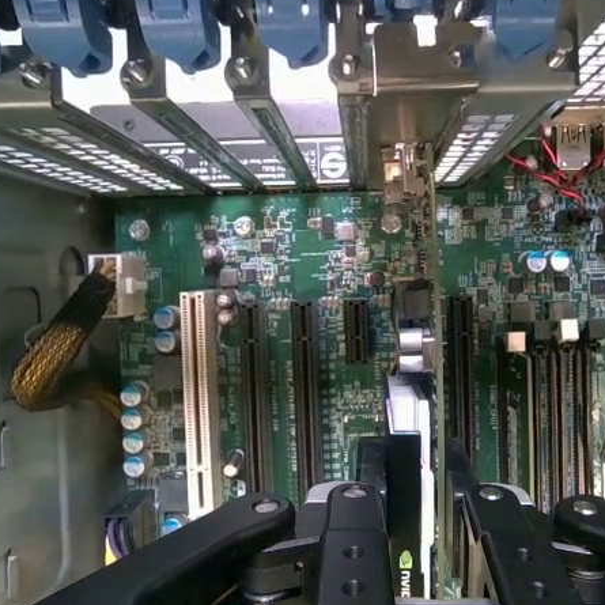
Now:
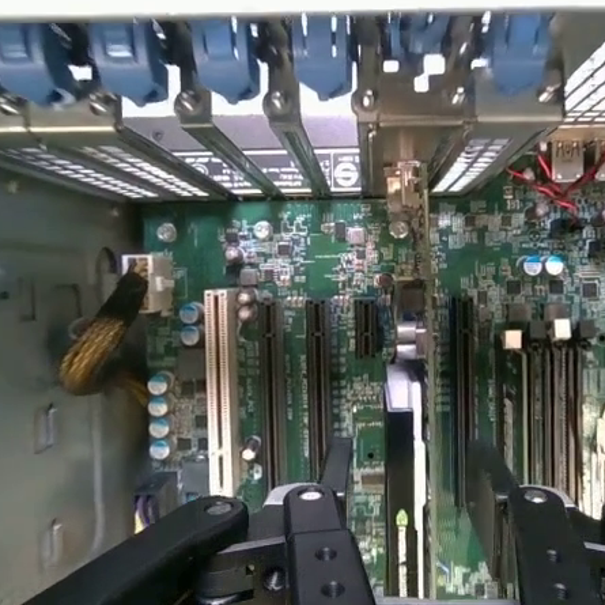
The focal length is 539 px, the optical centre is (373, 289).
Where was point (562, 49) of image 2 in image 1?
[575, 6]
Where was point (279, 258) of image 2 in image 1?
[262, 257]
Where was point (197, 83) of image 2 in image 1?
[145, 48]
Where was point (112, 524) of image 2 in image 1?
[80, 550]
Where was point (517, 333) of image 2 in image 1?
[521, 335]
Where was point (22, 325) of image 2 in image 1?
out of view
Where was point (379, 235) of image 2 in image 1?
[370, 231]
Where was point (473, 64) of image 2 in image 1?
[472, 24]
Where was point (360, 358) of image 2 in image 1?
[351, 363]
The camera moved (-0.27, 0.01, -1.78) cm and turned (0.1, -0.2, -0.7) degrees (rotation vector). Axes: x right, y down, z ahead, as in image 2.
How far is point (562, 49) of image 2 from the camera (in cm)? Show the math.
In image 1: (575, 6)
Lens distortion: small
Corrected for the turn = (575, 6) rotated by (-0.1, 0.2, 0.7) degrees = (580, 9)
Parallax in y = 9 − 49 = -40 px
Pixels from centre = 9 − 289 = -280 px
Depth = (focal length × move down − pixels from centre × move ahead) / parallax = (539 × 0.01 − (-280) × (-1.78)) / (-40) = (5.39 − 498.4) / (-40) = -493.01 / (-40) = 12.3 cm
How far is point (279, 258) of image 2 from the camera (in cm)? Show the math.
In image 1: (262, 257)
Lens distortion: small
Corrected for the turn = (262, 257) rotated by (-0.1, 0.2, 0.7) degrees = (264, 257)
Parallax in x = 264 − 279 = -15 px
Pixels from centre = 264 − 373 = -109 px
Depth = (focal length × move right − pixels from centre × move ahead) / parallax = (539 × (-0.27) − (-109) × (-1.78)) / (-15) = (-145.53 − 194.02) / (-15) = -339.55 / (-15) = 22.6 cm
